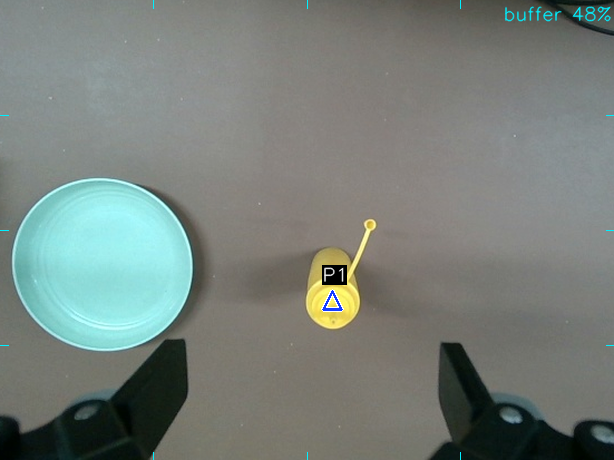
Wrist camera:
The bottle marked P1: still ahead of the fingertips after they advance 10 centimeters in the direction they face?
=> yep
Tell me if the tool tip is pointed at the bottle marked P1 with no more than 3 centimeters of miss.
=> nope
